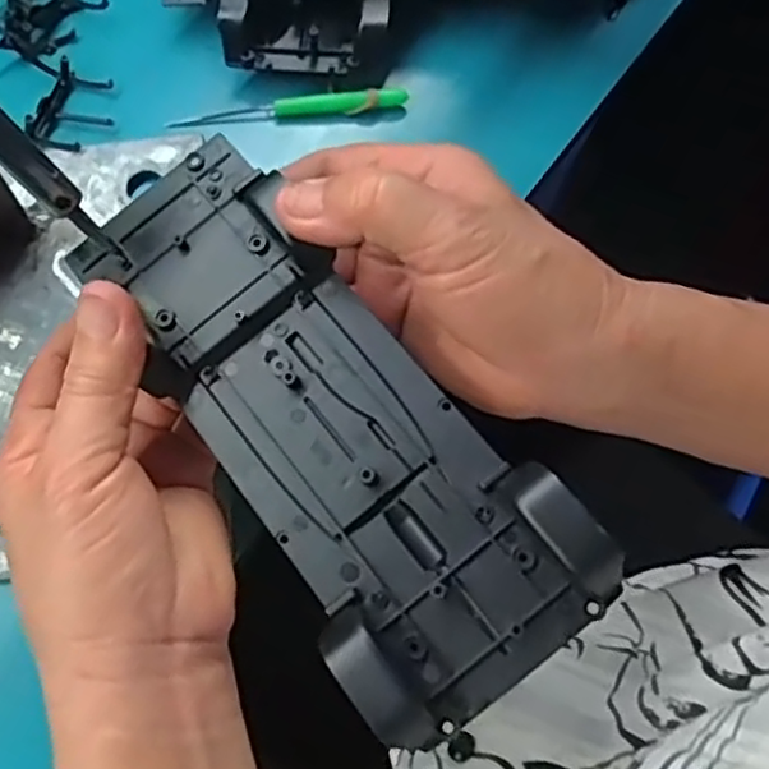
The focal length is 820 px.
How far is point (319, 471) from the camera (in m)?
0.24
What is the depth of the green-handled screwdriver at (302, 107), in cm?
39.9
